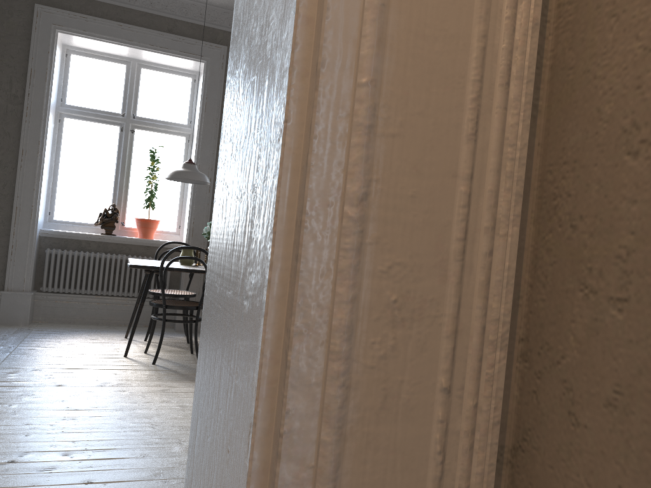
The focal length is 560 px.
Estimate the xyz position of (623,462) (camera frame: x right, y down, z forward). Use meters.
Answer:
(0.20, 0.16, 0.42)

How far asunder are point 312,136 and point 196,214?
557cm

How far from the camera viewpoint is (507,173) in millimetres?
485

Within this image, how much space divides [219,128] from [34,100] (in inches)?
66.8

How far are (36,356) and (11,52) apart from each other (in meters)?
2.89

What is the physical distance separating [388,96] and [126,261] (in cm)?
581

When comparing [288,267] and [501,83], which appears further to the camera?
[501,83]

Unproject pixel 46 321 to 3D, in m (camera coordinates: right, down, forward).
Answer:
(-2.97, 0.75, 5.50)

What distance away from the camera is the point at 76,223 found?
5.75 meters

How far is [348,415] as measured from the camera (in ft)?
1.45

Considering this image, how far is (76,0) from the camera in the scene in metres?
5.34

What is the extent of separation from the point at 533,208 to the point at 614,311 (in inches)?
5.4

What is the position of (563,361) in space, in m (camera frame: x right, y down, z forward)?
(0.18, 0.10, 0.49)

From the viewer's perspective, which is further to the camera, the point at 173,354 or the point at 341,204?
the point at 173,354

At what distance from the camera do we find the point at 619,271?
1.45 ft

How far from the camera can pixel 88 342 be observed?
15.7 ft

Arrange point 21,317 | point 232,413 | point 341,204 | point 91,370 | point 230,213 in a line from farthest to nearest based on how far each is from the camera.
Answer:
point 21,317, point 91,370, point 230,213, point 232,413, point 341,204

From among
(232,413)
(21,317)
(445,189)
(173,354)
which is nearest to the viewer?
(445,189)

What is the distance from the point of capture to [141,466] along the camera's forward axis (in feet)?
7.89

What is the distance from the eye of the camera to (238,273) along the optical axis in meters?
0.57

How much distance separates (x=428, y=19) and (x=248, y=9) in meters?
0.30

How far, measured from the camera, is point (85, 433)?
2718mm

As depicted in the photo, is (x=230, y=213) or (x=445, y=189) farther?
(x=230, y=213)
